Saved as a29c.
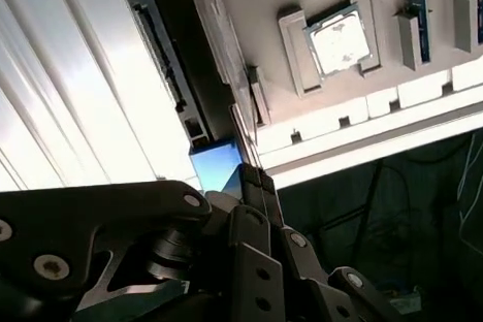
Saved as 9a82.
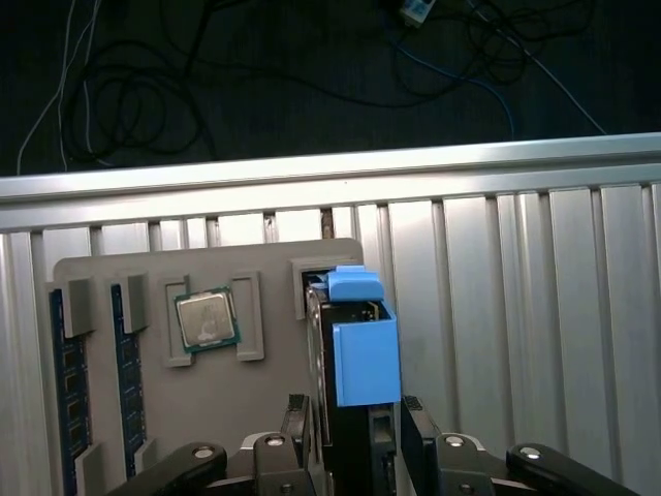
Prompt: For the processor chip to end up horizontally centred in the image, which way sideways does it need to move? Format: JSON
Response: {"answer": "right"}

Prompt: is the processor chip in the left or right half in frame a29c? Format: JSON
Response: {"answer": "right"}

